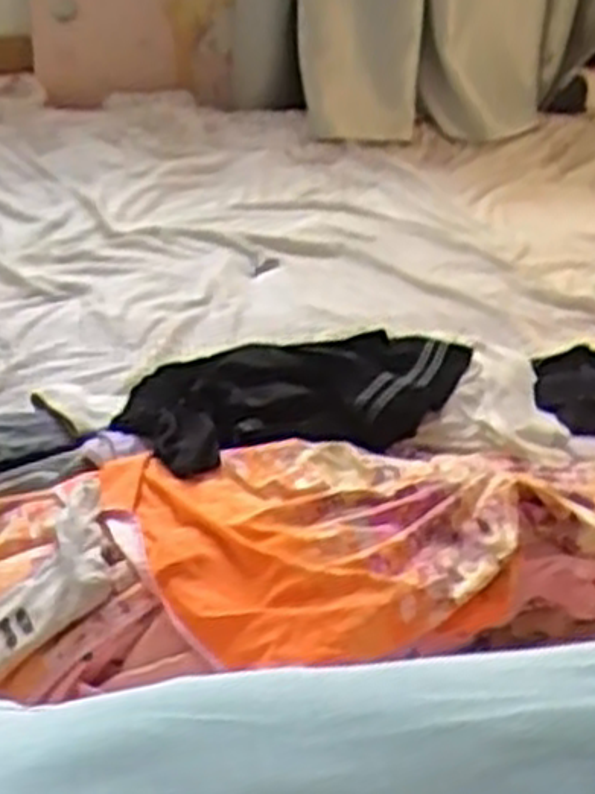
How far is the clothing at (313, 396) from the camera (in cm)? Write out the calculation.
Endpoints: (107, 426), (463, 376)
True span ≈ 41.4 cm
Apparent span = √((463 − 107)² + (426 − 376)²) = 359 px
Focal length ≈ 1110 px
Distance from the camera = focal length × true span ÷ apparent span = 1110 × 41.4 ÷ 359 = 128.0 cm
